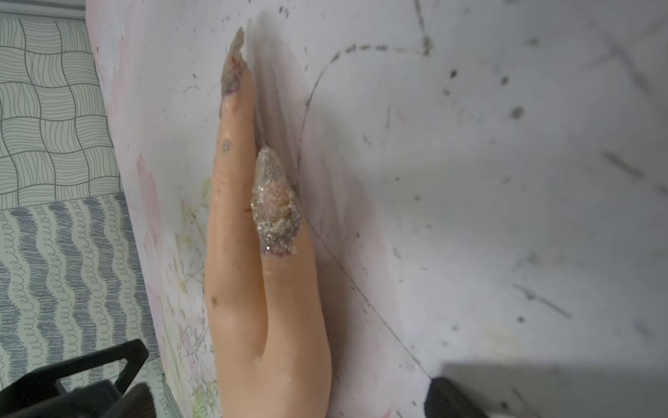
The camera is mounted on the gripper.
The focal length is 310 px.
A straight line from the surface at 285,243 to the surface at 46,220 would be 67.3 cm long.
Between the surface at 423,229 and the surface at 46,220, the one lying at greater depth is the surface at 46,220.
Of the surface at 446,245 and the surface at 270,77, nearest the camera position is the surface at 446,245.
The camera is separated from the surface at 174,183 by 28.5 cm.
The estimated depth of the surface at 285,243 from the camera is 10.1 cm.
